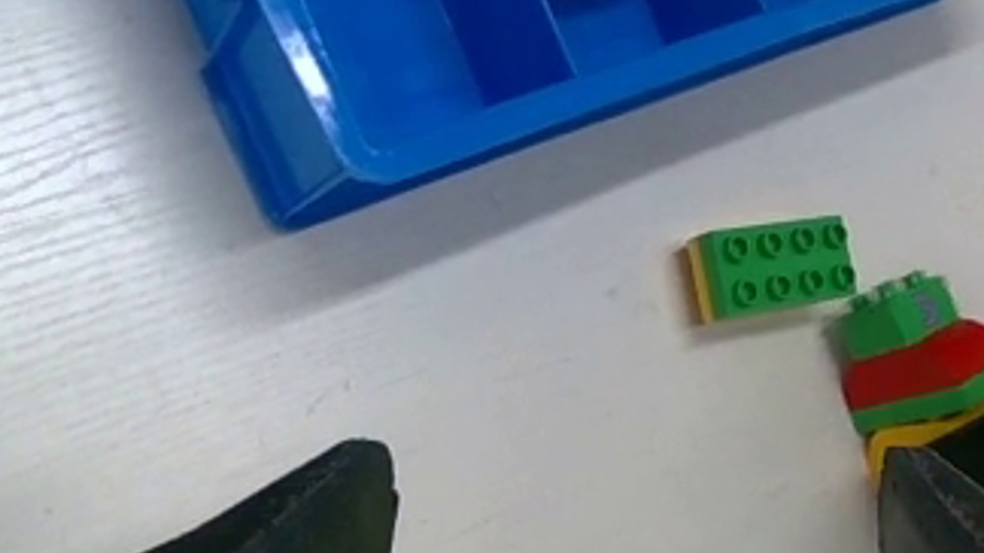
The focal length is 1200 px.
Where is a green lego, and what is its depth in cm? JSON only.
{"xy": [766, 265], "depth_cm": 43.8}
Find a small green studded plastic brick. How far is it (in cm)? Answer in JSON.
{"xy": [900, 311], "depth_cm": 44.5}
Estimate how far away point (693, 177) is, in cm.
46.0
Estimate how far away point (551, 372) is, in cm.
41.5
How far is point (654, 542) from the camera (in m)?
0.428
